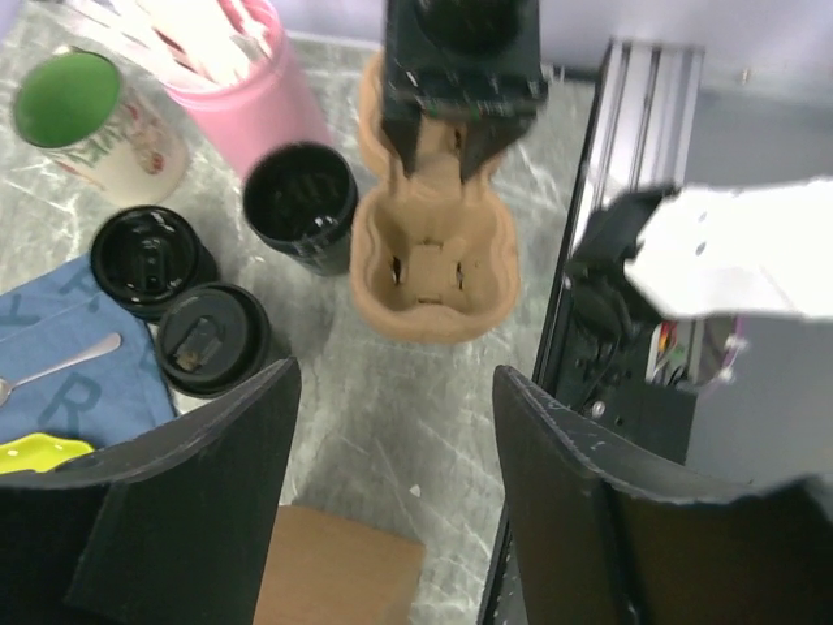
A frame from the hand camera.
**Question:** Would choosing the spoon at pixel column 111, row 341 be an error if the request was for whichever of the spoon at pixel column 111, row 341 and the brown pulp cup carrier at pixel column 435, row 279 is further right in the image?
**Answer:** yes

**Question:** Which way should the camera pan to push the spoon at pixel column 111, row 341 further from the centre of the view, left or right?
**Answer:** right

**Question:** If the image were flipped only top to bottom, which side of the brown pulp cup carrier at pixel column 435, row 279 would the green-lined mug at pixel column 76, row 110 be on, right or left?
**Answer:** left

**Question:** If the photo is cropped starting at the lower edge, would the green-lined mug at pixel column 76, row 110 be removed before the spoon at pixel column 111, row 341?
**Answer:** no

